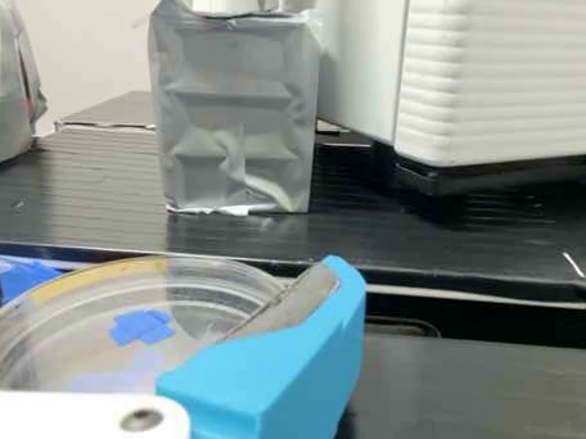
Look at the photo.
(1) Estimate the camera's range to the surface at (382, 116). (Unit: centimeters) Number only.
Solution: 33.3
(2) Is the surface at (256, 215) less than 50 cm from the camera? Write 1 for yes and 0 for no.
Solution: 1
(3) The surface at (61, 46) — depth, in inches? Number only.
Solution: 39.8
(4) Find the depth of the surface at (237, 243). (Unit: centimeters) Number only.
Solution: 30.0
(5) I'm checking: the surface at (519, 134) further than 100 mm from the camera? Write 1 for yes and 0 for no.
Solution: 1
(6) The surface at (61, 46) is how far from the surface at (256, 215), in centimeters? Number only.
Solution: 82.7
